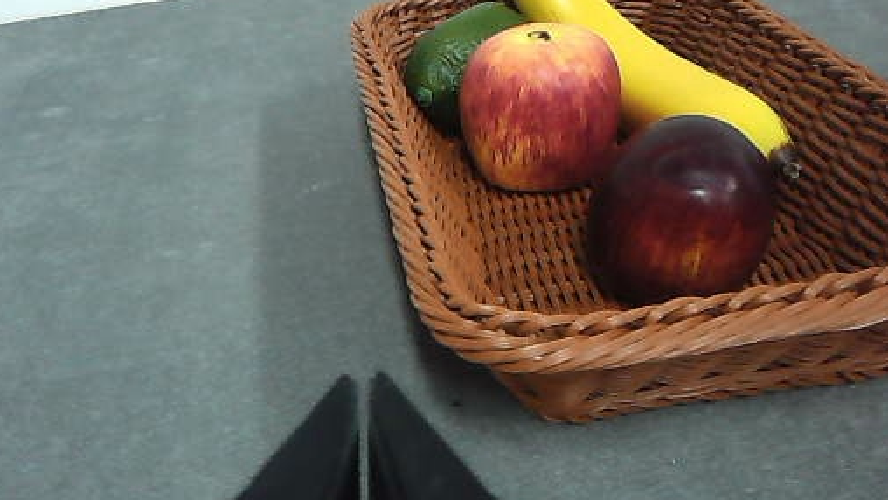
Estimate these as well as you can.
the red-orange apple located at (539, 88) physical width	6.6 centimeters.
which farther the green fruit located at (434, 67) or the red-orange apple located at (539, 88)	The green fruit.
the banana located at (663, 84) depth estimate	35.1 centimeters.
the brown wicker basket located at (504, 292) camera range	30.6 centimeters.
